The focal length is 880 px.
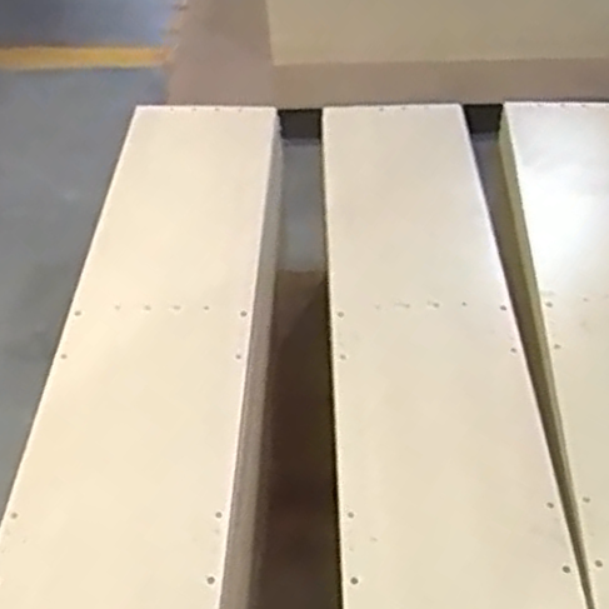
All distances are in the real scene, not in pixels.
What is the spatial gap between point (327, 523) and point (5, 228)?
42.81 inches

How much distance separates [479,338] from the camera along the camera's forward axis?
0.93m

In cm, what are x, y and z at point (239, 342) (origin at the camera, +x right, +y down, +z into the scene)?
(-6.8, 4.0, 94.6)

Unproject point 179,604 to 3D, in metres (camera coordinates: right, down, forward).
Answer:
(-0.101, 0.244, 0.721)

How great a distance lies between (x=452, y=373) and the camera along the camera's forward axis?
89.7 cm

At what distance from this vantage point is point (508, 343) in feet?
3.01

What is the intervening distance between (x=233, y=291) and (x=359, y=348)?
0.16 m

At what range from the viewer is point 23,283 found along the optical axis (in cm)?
177.7

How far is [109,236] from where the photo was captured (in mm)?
1101

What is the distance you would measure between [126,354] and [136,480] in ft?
0.53

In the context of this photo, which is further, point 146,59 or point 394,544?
point 146,59

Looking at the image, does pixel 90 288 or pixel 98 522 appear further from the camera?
pixel 90 288

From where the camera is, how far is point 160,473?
83.5cm

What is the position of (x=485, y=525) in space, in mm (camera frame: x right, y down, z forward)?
(159, 195, 761)

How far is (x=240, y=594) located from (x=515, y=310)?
41.5 centimetres

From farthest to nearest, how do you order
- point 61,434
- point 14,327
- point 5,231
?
point 5,231
point 14,327
point 61,434

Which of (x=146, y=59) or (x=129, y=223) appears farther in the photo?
(x=146, y=59)

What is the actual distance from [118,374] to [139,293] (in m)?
0.12

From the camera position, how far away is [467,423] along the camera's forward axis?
0.86 m

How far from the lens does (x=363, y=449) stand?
842mm

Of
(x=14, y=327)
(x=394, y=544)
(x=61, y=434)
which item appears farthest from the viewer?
(x=14, y=327)

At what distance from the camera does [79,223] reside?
1888 millimetres

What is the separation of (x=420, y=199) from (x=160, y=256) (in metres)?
0.34
